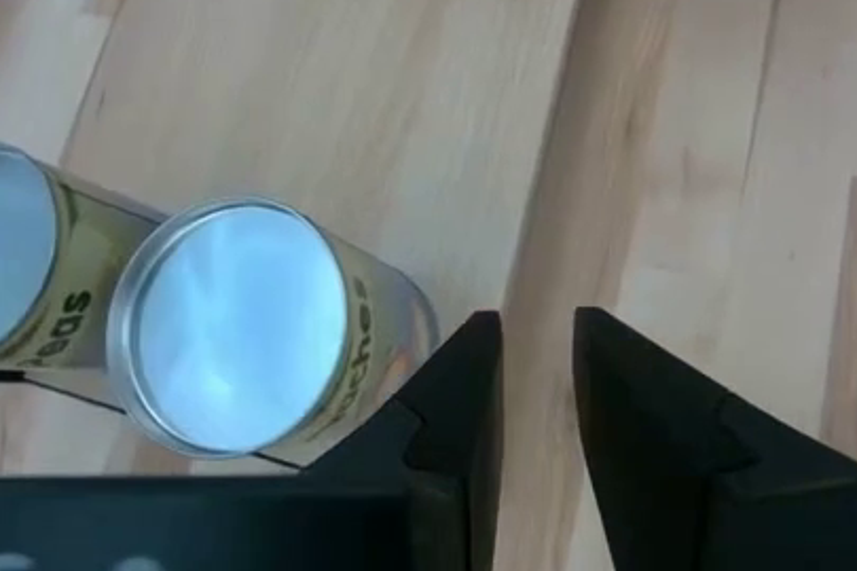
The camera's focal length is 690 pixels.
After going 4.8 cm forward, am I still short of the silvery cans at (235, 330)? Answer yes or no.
Yes
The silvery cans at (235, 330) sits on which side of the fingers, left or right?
I'm going with left.
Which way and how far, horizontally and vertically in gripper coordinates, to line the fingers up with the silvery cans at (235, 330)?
Shift 7.2 cm left and 3.3 cm down.
